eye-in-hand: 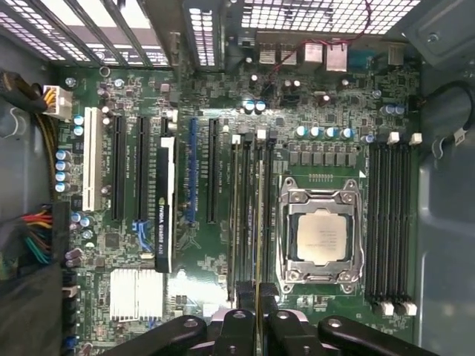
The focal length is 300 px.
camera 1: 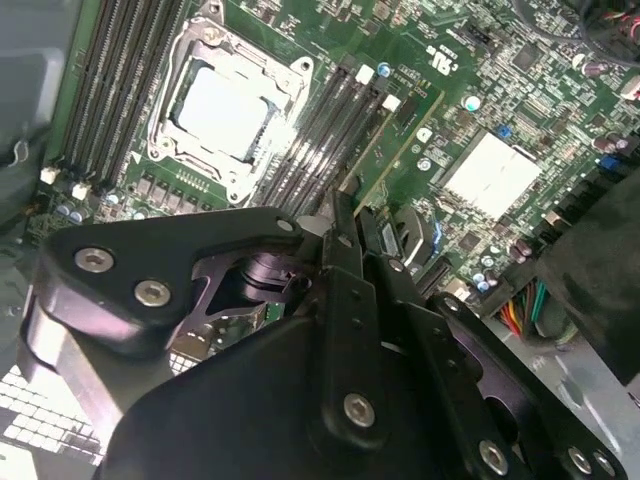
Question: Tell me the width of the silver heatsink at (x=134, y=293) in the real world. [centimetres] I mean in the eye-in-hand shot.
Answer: 4.4 centimeters

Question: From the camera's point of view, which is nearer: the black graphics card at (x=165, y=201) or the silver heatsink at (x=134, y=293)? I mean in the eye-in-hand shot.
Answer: The black graphics card

